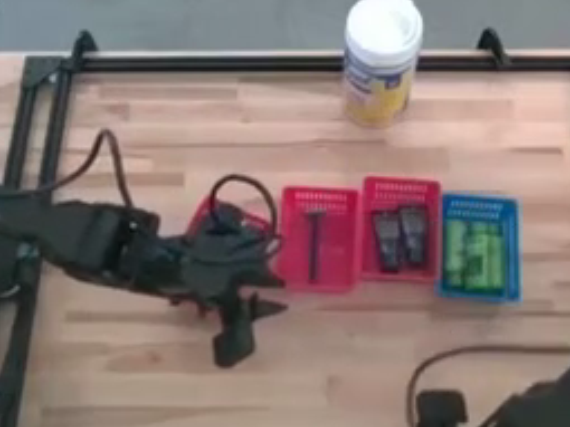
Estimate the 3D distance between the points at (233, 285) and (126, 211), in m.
0.140
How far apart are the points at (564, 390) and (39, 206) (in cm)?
53.5
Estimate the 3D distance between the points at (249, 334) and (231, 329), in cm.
2.0
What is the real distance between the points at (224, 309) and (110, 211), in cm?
17.1
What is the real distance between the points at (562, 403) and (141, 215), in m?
0.449
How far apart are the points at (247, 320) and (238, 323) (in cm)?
1.0
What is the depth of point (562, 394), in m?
0.676
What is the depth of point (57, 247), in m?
0.686
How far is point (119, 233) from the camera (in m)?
0.718
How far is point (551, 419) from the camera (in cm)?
67.6
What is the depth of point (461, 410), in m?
0.867
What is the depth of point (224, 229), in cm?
77.9
